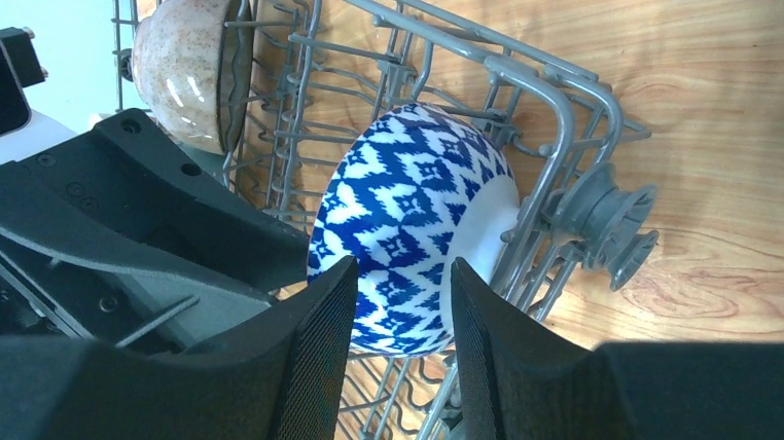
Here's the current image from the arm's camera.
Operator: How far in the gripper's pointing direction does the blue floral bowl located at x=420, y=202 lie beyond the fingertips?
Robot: 1.7 cm
